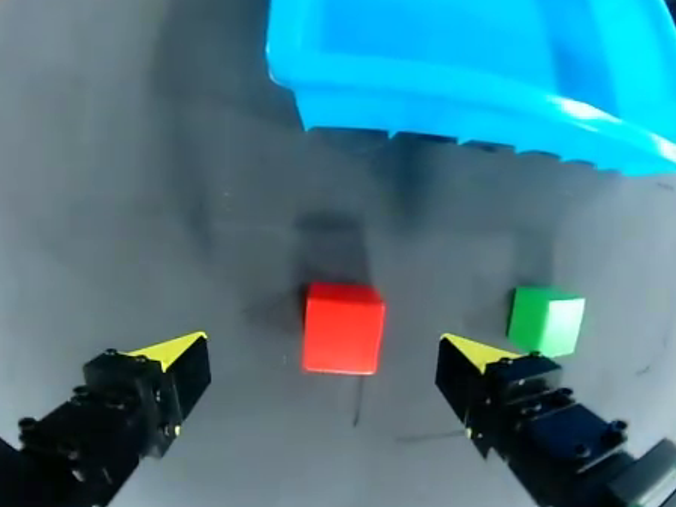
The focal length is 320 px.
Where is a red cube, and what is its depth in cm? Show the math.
Pixel: (343, 314)
Edge pixels: (304, 326), (383, 331)
Apparent span = sqrt((383 - 304)^2 + (331 - 326)^2) = 79 px
Actual span ≈ 2.9 cm
Depth = focal length * actual span / apparent span = 320 * 2.9 / 79 = 11.7 cm
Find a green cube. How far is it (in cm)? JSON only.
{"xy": [546, 314], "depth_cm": 11.3}
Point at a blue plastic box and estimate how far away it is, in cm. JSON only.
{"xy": [450, 3], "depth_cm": 13.2}
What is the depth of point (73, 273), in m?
0.136
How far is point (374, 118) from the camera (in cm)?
11.6
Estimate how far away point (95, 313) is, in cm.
13.6
